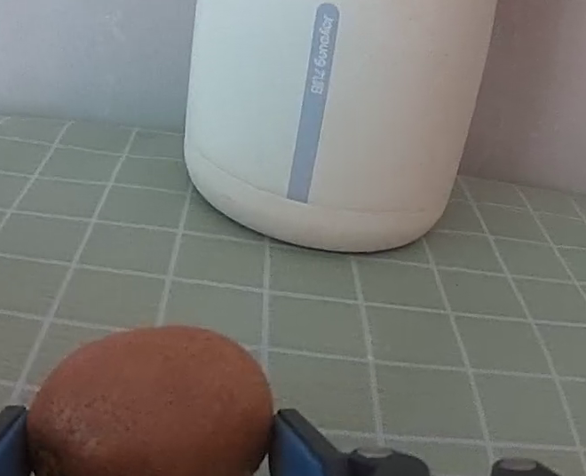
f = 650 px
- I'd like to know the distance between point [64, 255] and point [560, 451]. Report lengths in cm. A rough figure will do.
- 19 cm
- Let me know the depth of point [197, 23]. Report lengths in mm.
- 270 mm
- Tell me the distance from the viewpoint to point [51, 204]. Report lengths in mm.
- 272 mm
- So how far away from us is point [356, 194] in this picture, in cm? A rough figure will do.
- 26 cm
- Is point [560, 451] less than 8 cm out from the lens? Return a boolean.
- false
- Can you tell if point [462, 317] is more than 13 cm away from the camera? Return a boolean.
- true
